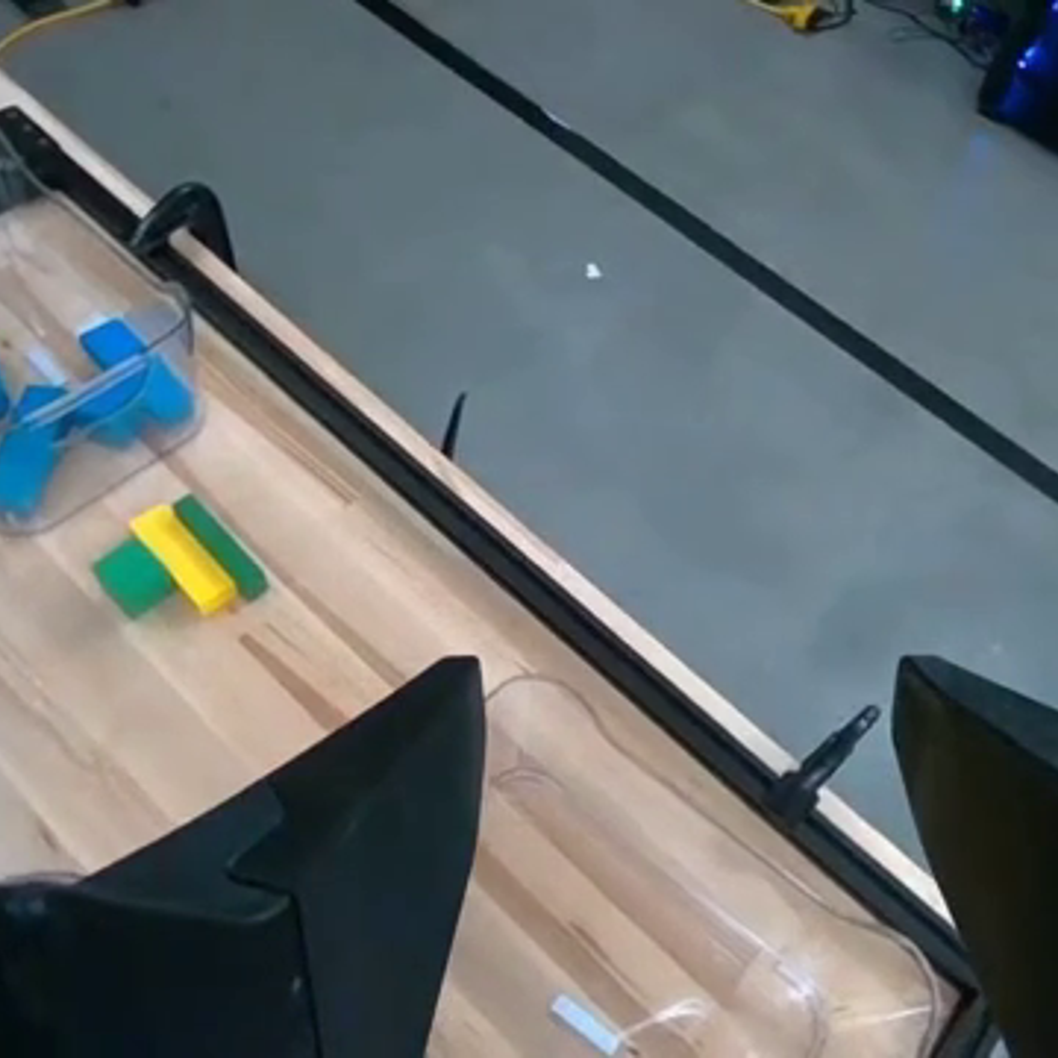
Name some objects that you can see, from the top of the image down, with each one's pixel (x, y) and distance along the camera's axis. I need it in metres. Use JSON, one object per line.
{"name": "black clamp", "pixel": [192, 207], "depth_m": 0.714}
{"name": "blue block", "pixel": [110, 342], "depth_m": 0.652}
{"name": "blue block", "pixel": [168, 401], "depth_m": 0.631}
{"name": "blue block", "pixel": [110, 415], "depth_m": 0.612}
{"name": "green block", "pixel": [130, 574], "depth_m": 0.553}
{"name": "green block", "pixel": [248, 577], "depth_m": 0.578}
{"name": "yellow block", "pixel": [207, 586], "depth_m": 0.571}
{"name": "black clamp", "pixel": [792, 797], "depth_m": 0.547}
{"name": "clear plastic bin", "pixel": [606, 912], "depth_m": 0.523}

